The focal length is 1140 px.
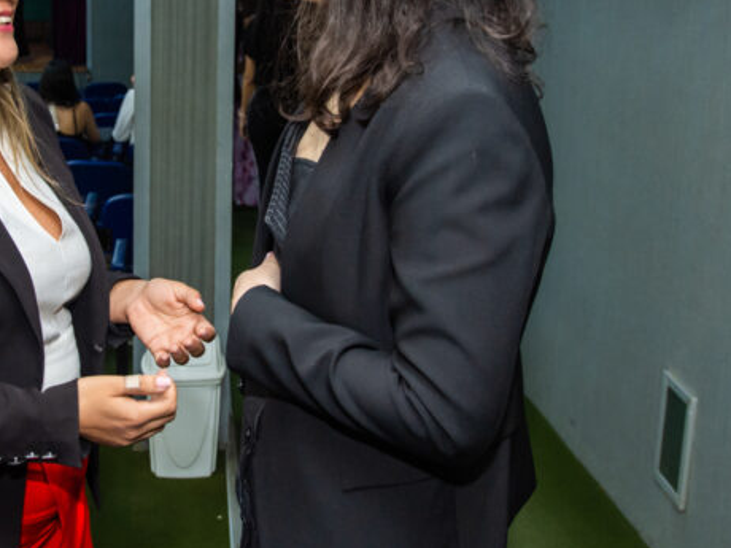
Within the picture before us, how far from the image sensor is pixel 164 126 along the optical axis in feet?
12.0

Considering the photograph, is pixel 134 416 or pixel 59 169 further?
pixel 59 169

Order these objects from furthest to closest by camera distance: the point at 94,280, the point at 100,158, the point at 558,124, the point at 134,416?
the point at 100,158 → the point at 558,124 → the point at 94,280 → the point at 134,416

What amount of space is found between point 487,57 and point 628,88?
272 cm

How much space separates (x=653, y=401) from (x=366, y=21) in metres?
2.66

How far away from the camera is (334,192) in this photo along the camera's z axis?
3.39 feet

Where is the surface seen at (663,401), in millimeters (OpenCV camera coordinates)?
(821, 351, 3401)

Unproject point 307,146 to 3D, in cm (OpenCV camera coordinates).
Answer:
(-6, -13, 114)

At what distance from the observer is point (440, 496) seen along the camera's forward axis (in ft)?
3.68

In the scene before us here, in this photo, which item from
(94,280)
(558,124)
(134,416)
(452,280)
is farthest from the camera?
(558,124)

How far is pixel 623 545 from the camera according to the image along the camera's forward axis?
3.59m

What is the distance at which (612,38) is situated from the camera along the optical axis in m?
3.73

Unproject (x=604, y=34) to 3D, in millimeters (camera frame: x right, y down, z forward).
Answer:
(758, -775, 3796)

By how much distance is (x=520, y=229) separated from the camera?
0.96 m

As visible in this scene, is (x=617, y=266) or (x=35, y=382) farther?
(x=617, y=266)

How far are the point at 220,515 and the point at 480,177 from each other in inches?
110

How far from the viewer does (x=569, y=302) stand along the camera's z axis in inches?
167

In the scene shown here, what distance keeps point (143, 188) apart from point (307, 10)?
2.68m

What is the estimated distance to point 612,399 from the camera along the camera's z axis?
3.82 m

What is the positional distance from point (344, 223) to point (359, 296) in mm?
70

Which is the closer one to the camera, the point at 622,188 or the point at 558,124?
the point at 622,188

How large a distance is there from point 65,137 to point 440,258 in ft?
17.4

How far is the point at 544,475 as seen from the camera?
4.08 m
